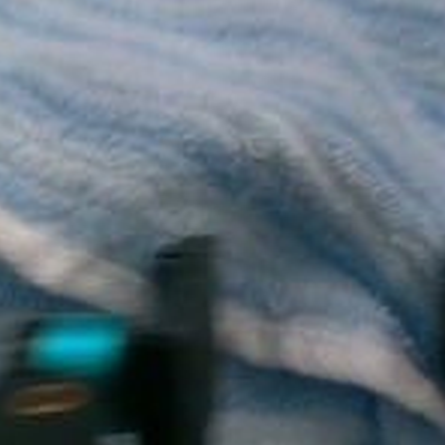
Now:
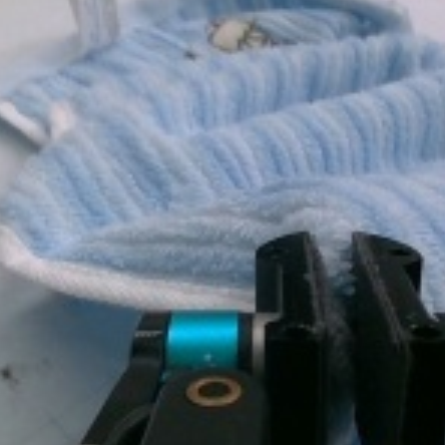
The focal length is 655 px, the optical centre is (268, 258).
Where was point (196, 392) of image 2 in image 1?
on the gripper
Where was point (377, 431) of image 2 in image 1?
on the gripper
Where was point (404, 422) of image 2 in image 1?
on the gripper
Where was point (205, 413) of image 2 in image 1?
on the gripper
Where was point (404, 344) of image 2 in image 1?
on the gripper
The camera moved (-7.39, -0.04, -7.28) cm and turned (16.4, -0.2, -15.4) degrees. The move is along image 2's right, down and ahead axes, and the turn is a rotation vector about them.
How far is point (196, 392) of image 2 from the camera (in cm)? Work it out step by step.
Same point in image 1: it moves with the camera, so can't triangulate
Depth by eye ~ 6.8 cm
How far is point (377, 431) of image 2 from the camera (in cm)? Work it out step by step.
Same point in image 1: it moves with the camera, so can't triangulate
Depth by eye ~ 8.1 cm
